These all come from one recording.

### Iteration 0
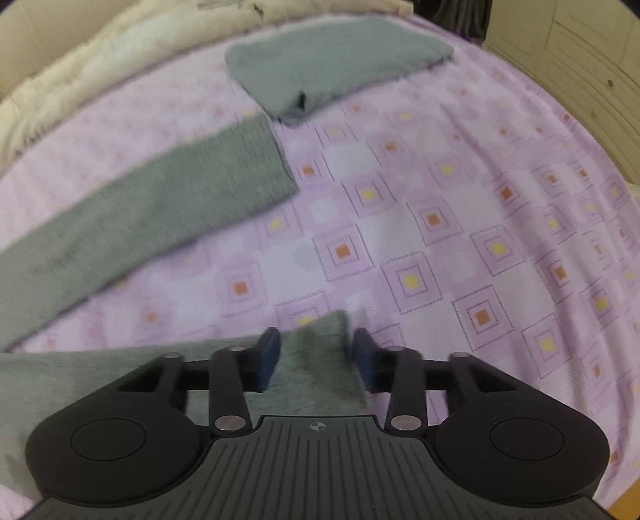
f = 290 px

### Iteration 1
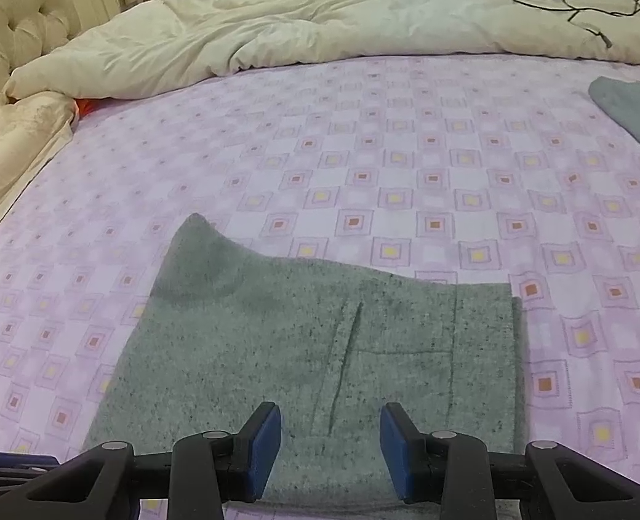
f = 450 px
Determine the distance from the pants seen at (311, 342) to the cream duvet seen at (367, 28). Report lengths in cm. Approximately 75.4 centimeters
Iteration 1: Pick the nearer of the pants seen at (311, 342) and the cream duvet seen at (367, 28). The pants
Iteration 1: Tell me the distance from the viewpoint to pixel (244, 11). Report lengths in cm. Approximately 113.1 centimeters
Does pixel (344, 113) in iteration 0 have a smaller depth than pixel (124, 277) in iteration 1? Yep
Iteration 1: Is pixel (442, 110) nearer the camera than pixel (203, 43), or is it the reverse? Pixel (442, 110)
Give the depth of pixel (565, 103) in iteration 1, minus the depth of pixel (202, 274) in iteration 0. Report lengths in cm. 42.2 centimeters
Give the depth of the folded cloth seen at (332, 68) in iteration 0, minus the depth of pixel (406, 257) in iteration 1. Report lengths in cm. -12.6 centimeters
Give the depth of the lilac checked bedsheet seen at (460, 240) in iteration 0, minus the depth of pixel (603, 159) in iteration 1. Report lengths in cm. -29.7 centimeters
